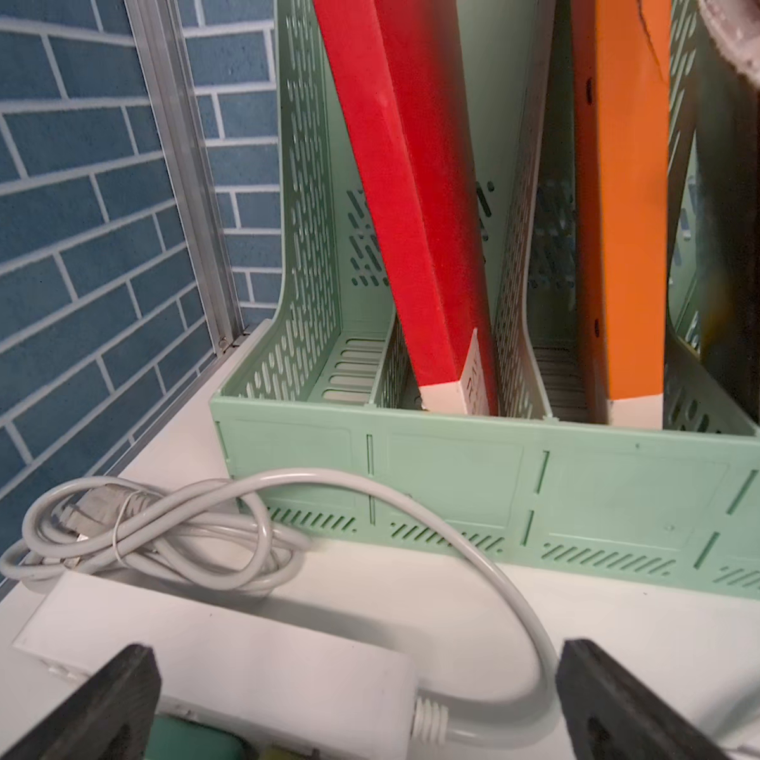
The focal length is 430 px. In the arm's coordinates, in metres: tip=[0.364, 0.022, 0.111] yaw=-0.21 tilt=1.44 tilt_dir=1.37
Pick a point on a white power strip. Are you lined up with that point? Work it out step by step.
White power strip: pixel (223, 651)
Where the gripper would land if lowered vertically: (368, 747)
Error right in the image ~ -0.052 m
Error up in the image ~ 0.027 m
Image right, in the arm's axes = (cos(yaw), sin(yaw)) = (cos(-0.21), sin(-0.21)) = (0.978, -0.208)
Image up, in the arm's axes = (-sin(yaw), cos(yaw)) = (0.208, 0.978)
Move = error right * image right + error up * image up = -0.052 * (0.978, -0.208) + 0.027 * (0.208, 0.978) = (-0.045, 0.037) m
Target = tip + move = (0.364, 0.022) + (-0.045, 0.037) = (0.319, 0.059) m
Distance to move = sqrt((-0.045)**2 + 0.037**2) = 0.058 m
Lined up (within 0.02 m)? 0.058 >= 0.02, so no
